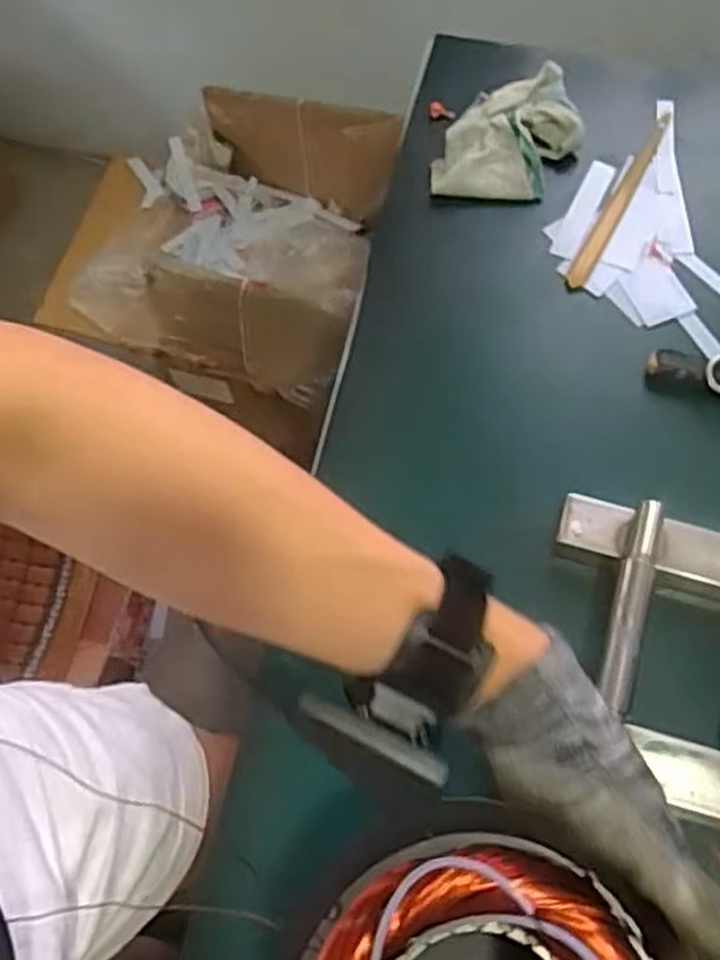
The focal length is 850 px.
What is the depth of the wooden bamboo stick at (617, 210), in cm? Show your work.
Opposite edges: (667, 112), (568, 290)
Real size ≈ 17.3 cm
Size in pixels = √((667 - 568)² + (290 - 112)²) = 204 px
Distance from the camera = focal length · real size / size in pixels = 850 · 17.3 / 204 = 72.1 cm
